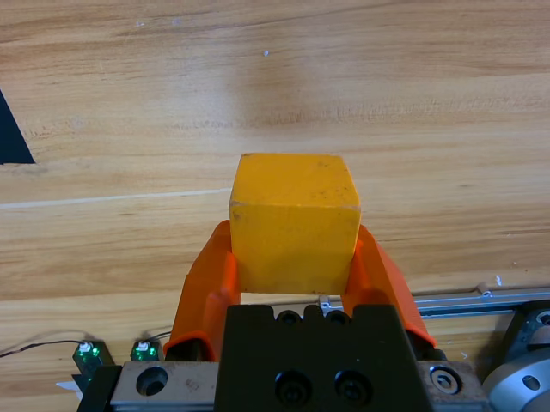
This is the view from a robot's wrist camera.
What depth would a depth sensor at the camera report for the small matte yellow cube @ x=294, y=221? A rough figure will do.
Seen from the camera, the small matte yellow cube @ x=294, y=221 lies at a depth of 4 in.
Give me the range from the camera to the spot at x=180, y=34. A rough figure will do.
Seen from the camera, the spot at x=180, y=34 lies at a depth of 7 in.
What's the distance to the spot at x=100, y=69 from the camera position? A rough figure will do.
Looking through the camera, the spot at x=100, y=69 is about 7 in away.
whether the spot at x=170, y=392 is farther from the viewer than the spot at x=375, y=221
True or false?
false
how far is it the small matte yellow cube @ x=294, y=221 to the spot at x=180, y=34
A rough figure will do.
Measured in 3D, the distance from the small matte yellow cube @ x=294, y=221 to the spot at x=180, y=34 is 5 in.
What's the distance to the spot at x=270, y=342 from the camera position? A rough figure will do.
The spot at x=270, y=342 is at a depth of 3 in.
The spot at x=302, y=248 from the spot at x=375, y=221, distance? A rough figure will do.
The estimated distance from the spot at x=375, y=221 to the spot at x=302, y=248 is 6 in.
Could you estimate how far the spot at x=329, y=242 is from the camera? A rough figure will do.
The distance from the camera to the spot at x=329, y=242 is 5 in.
